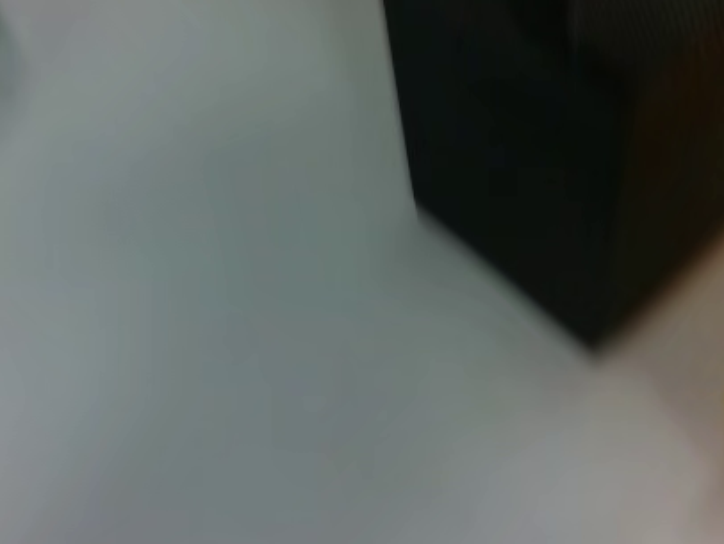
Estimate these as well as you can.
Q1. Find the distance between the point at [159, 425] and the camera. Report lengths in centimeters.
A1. 31.7 cm

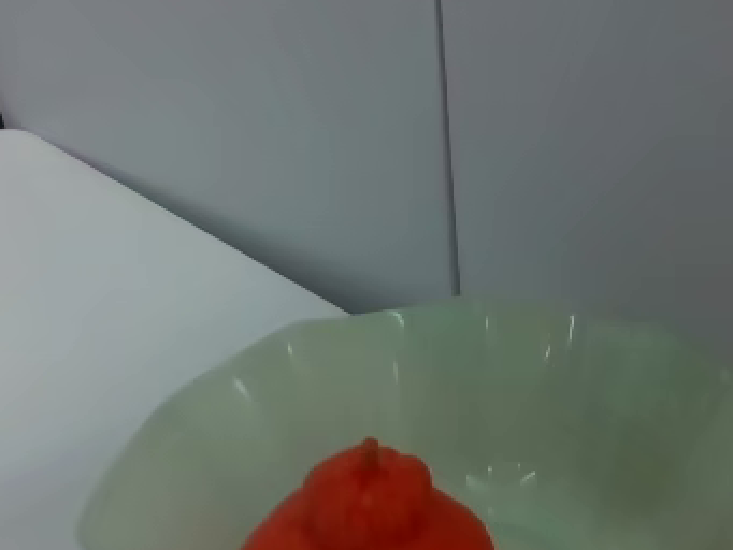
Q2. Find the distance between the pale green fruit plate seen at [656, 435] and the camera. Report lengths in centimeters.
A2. 42.9 cm

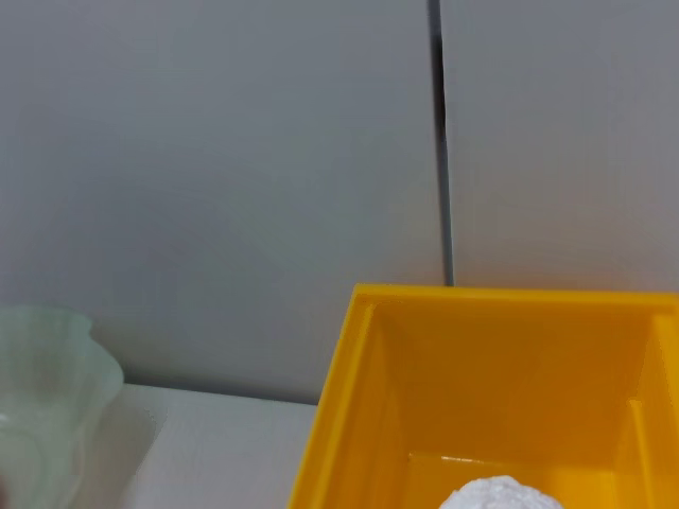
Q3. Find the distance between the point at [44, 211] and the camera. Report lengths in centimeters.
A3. 39.3 cm

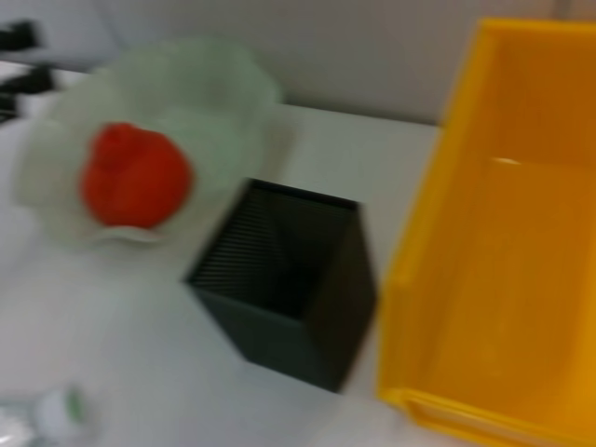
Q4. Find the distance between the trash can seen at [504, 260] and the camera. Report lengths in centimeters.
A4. 38.1 cm

